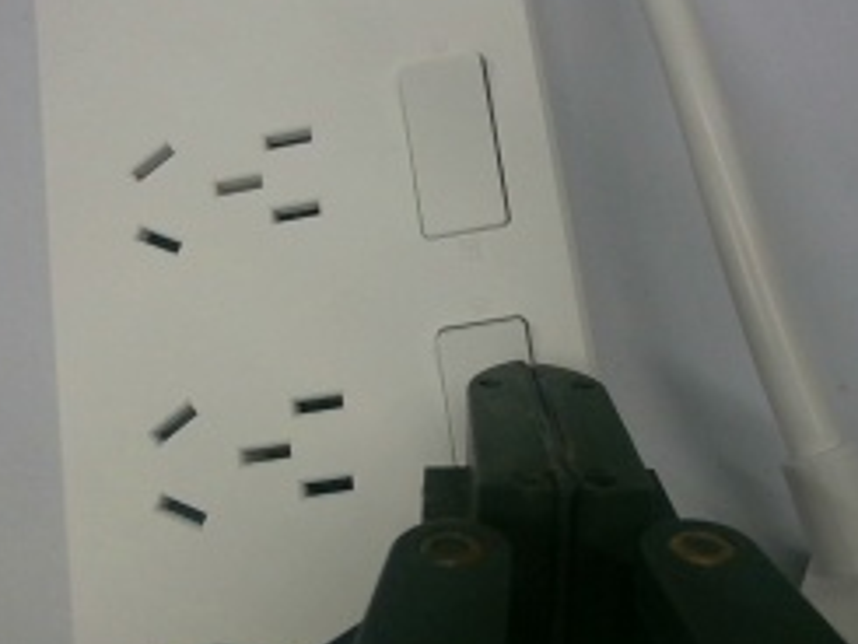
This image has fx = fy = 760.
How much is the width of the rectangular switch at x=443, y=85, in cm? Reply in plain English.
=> In reality, the rectangular switch at x=443, y=85 is 1.3 centimetres wide.
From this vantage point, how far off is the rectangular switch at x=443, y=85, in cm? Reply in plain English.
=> The z-distance from the camera to the rectangular switch at x=443, y=85 is 12.1 centimetres.
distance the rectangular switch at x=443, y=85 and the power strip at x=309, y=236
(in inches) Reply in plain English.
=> The actual distance between the rectangular switch at x=443, y=85 and the power strip at x=309, y=236 is close to 1.3 inches.
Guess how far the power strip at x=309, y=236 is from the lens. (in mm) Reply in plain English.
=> The estimated depth of the power strip at x=309, y=236 from the camera is 121 millimetres.
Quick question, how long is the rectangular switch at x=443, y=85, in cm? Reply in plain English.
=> The object referred to as the rectangular switch at x=443, y=85 is roughly 2.8 centimetres long.
